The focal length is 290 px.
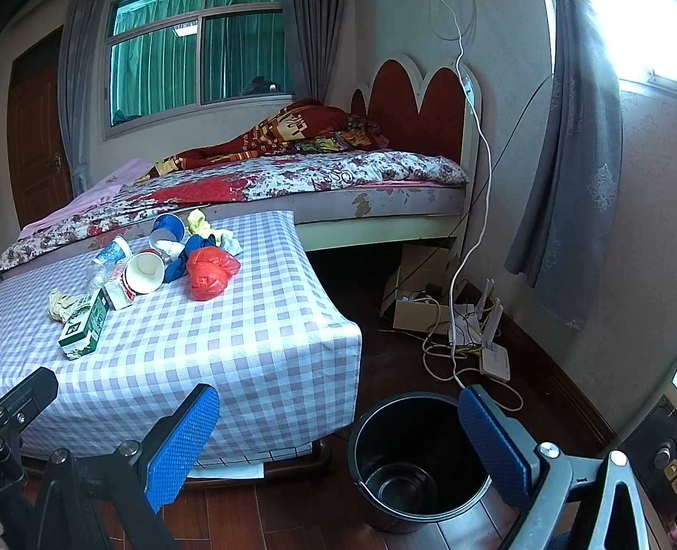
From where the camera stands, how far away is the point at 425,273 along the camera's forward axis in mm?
1146

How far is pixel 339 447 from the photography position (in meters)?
0.60

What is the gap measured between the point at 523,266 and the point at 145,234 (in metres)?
1.10

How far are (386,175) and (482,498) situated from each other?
3.211 ft

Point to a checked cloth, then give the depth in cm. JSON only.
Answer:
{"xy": [240, 336], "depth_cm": 31.5}

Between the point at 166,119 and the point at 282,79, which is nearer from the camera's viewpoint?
the point at 166,119

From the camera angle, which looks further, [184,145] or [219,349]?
[184,145]

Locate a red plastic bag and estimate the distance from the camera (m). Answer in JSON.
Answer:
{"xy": [209, 271], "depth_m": 0.392}

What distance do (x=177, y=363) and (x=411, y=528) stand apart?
1.703 feet

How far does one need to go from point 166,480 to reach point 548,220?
2.620 feet

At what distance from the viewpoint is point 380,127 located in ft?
5.19

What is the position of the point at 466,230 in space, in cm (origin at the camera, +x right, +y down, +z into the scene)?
(52.6, -19.1, 110.5)

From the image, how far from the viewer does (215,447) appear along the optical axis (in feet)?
1.19

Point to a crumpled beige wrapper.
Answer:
[60, 303]

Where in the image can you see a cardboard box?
[417,299]

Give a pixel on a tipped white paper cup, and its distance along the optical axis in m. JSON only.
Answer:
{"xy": [144, 273], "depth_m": 0.407}

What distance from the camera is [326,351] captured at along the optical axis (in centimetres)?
33.2

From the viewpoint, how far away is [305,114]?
5.076 feet

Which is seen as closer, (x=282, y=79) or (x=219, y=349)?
(x=219, y=349)

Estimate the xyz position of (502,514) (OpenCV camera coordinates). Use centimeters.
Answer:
(37.6, 52.5, 40.3)

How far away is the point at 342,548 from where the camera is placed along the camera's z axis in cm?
38.3

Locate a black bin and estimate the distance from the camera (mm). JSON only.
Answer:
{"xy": [417, 459], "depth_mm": 531}

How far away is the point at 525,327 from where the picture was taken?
0.85 metres
